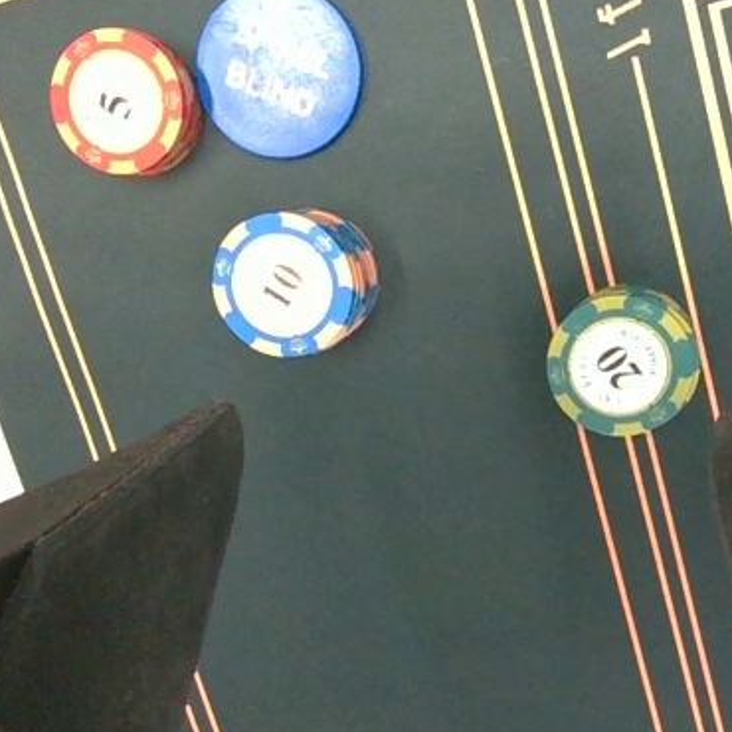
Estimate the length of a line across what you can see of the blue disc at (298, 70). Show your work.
True size ≈ 4.8 cm
Edge pixels: (198, 70), (361, 70)
Size in the image = 361 - 198 = 163 px
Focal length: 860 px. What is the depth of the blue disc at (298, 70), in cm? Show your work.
Depth = focal length × true size / size in the image = 860 × 4.8 / 163 = 25.3 cm
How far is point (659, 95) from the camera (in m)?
0.235
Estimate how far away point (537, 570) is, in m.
0.270
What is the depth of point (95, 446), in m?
0.282
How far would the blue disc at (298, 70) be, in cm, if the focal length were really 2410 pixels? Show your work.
Depth = focal length × true size / size in the image = 2410 × 4.8 / 163 = 71.0 cm
